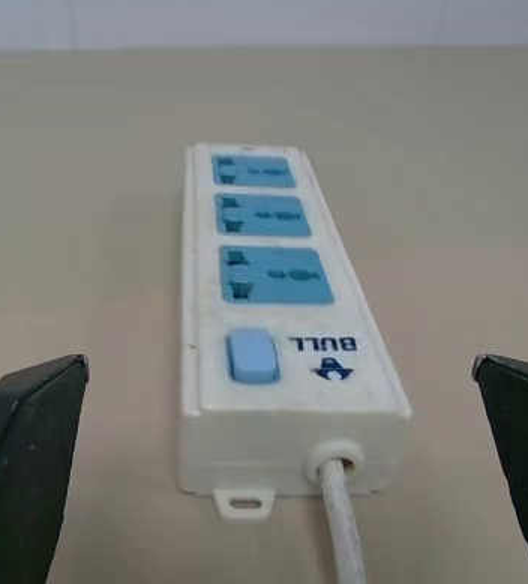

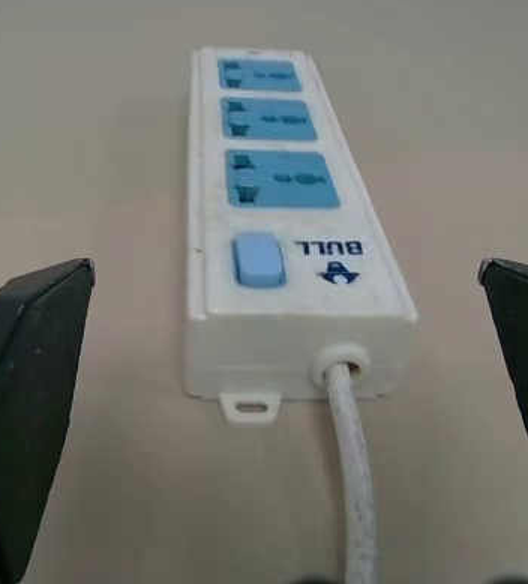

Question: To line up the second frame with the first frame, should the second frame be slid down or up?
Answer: Down.

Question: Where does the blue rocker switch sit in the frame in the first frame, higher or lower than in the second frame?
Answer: Lower.

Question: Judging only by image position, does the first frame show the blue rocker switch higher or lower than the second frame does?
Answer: Lower.

